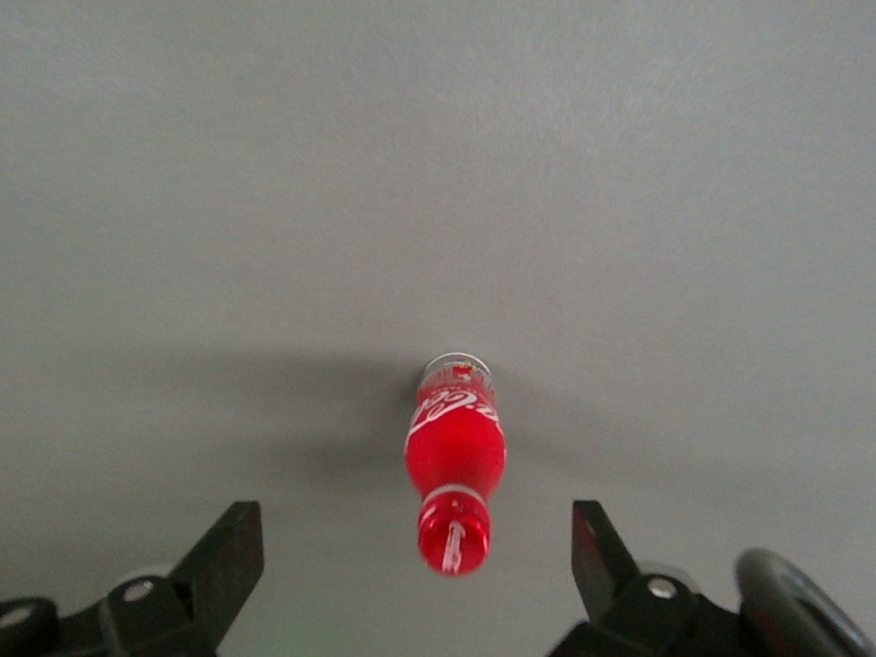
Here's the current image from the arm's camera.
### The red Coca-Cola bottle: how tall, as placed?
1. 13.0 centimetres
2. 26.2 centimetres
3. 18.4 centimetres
3

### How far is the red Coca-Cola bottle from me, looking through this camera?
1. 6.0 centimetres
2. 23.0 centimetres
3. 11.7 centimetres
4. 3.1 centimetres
2

